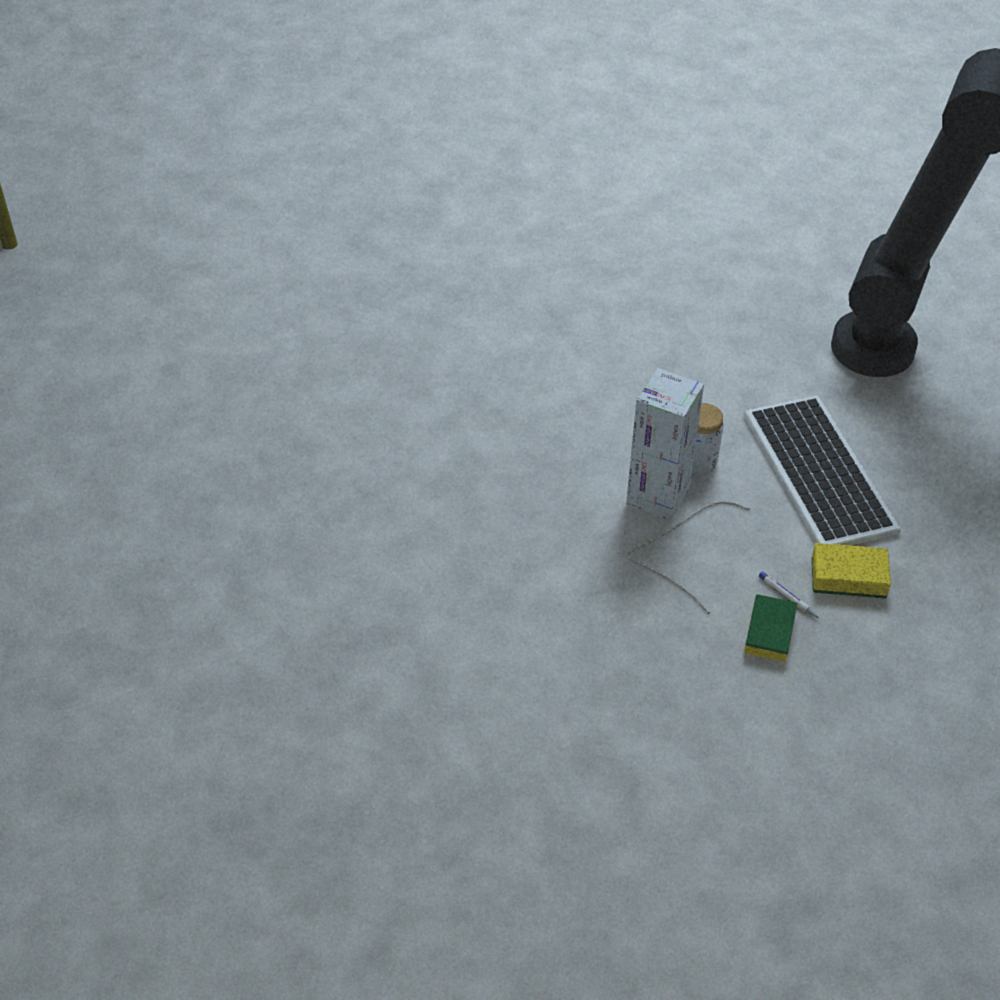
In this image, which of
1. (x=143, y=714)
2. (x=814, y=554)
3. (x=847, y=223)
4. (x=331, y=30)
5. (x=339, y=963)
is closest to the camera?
(x=339, y=963)

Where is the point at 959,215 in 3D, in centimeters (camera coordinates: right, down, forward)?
(84.8, -52.5, 287.3)

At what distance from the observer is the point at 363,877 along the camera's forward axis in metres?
1.97

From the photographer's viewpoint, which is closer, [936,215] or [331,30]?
[936,215]

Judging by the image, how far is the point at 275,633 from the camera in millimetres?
2224

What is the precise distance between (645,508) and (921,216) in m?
0.61

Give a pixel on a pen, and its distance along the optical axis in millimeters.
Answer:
(786,593), 2265 millimeters

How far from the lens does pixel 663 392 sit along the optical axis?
2.24 metres

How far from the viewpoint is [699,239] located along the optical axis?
9.260 ft

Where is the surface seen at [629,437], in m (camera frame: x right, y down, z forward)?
(0.207, -0.100, 2.488)

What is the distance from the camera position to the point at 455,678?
7.130 ft

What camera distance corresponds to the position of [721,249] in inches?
110.39

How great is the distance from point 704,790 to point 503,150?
4.731 ft

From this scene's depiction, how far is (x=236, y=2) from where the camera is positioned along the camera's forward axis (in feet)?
11.00

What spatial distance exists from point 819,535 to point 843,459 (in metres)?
0.17

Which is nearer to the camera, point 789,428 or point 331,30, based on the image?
point 789,428

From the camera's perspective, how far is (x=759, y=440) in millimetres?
2474

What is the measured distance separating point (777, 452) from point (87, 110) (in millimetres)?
1568
